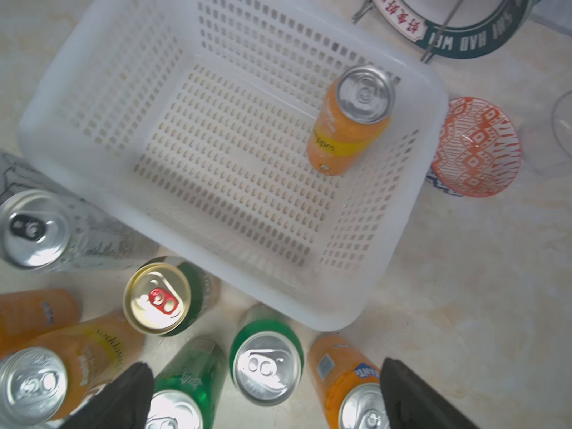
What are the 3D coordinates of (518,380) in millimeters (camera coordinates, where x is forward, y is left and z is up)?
(321, -296, -198)

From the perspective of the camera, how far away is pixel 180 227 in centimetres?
22.1

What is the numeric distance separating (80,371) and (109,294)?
0.121 m

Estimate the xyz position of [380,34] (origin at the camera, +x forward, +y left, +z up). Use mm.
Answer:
(380, -138, 248)

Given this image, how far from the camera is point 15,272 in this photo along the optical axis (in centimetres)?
27.4

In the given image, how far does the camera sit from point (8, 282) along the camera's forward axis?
0.271 metres

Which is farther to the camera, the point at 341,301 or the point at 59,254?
the point at 341,301

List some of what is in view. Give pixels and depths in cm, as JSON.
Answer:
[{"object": "red-patterned bowl", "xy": [476, 148], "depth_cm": 34.4}, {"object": "white perforated basket", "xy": [226, 178], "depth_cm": 31.8}]

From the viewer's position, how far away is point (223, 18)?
0.303m

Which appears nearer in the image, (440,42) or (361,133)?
(361,133)

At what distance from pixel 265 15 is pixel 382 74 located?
0.151 m

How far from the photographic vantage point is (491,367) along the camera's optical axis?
31.9 cm

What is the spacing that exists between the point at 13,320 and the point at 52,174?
0.419 ft

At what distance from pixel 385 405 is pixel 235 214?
253mm

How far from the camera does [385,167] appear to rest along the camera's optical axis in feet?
0.916

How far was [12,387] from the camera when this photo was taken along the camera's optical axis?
0.523 feet

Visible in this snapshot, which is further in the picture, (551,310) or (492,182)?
(551,310)

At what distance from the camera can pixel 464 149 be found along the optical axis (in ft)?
1.146
